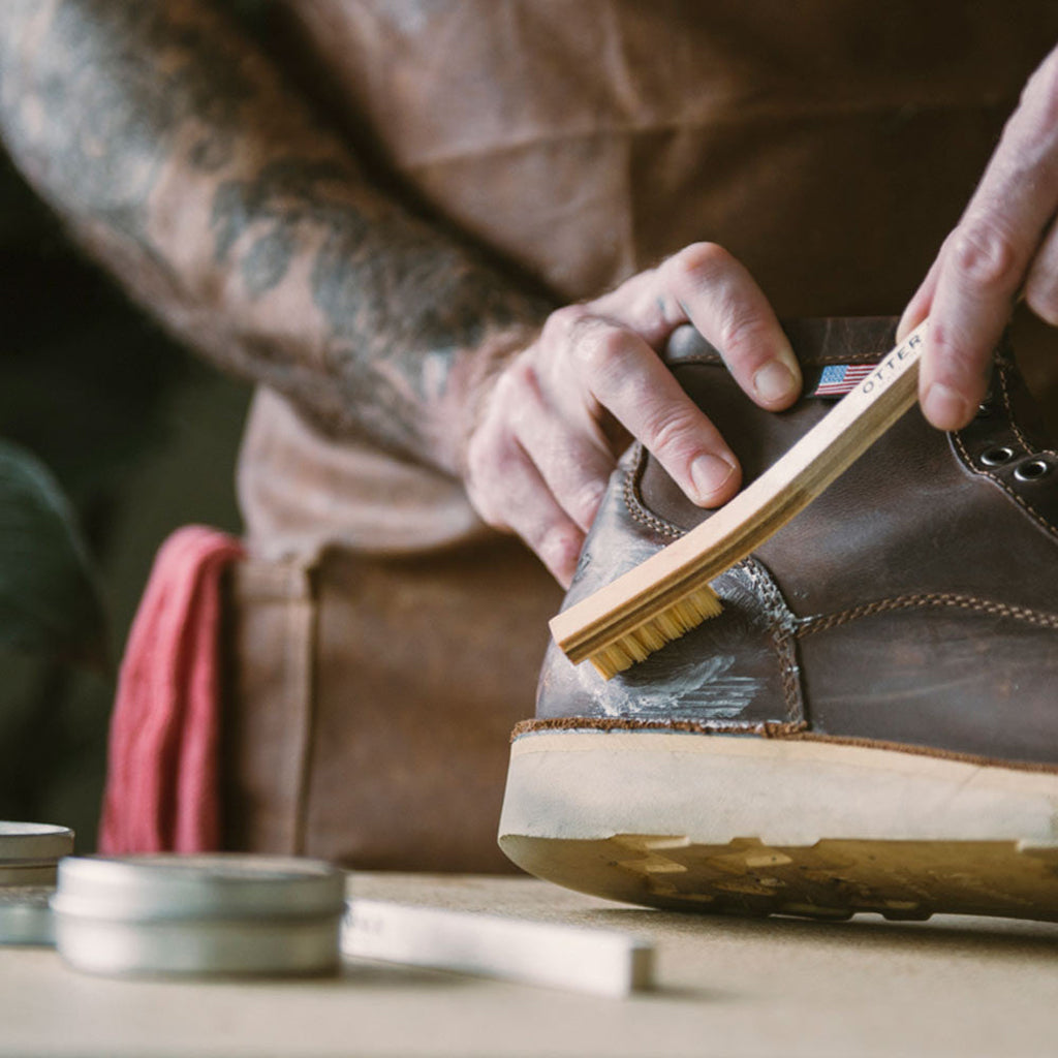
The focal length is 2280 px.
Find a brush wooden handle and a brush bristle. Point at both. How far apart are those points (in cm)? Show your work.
Brush wooden handle: at (747, 511), depth: about 65.7 cm
Brush bristle: at (657, 631), depth: about 66.6 cm
Difference in the image plane: about 4.3 cm
Depth difference = 66.6 - 65.7 = 0.9 cm
Distance = sqrt(difference in the image plane^2 + depth difference^2) = sqrt(4.3^2 + 0.9^2) = 4.4 cm
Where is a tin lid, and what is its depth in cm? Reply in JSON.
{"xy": [198, 887], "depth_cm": 50.5}
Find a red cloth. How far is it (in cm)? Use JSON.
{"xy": [169, 707], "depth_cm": 97.0}
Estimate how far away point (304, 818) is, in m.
0.986
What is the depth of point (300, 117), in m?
0.973
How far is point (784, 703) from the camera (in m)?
0.643
